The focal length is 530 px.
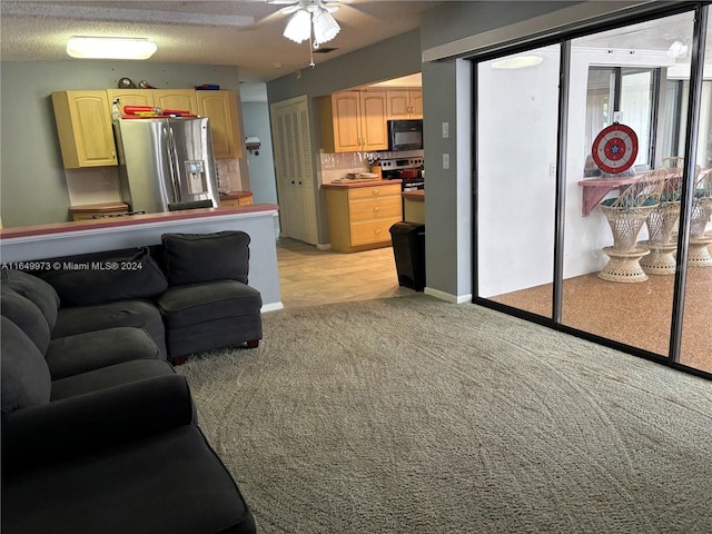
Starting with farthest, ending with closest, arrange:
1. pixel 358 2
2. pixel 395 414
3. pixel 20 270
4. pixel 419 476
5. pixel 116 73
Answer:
pixel 116 73, pixel 358 2, pixel 20 270, pixel 395 414, pixel 419 476

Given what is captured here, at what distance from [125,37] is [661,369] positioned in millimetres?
4652

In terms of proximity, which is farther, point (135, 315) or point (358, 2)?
point (358, 2)

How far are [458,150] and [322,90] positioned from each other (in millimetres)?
2914

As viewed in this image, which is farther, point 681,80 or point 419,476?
point 681,80

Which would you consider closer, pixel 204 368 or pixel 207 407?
pixel 207 407

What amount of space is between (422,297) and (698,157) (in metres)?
2.37

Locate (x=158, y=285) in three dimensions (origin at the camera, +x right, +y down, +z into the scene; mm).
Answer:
(-1278, 119, 3445)

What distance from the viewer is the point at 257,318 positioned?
11.6ft

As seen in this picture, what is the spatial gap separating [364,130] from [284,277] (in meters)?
2.36

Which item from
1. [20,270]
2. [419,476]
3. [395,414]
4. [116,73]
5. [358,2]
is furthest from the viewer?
[116,73]

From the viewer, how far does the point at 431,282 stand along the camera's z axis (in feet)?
15.4

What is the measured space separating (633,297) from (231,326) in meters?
2.88

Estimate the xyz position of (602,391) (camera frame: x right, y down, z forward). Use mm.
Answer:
(1290, 649, 2787)

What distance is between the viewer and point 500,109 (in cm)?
420

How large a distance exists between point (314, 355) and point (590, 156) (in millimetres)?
2290

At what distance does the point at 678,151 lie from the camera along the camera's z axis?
3.02 m

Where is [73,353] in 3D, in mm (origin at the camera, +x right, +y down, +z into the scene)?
(-1283, 392, 2422)

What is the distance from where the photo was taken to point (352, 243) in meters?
6.70

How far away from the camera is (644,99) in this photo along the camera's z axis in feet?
10.7

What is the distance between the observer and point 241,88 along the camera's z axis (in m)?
8.62

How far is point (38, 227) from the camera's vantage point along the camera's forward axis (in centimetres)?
359

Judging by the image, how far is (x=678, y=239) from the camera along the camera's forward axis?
9.62 feet
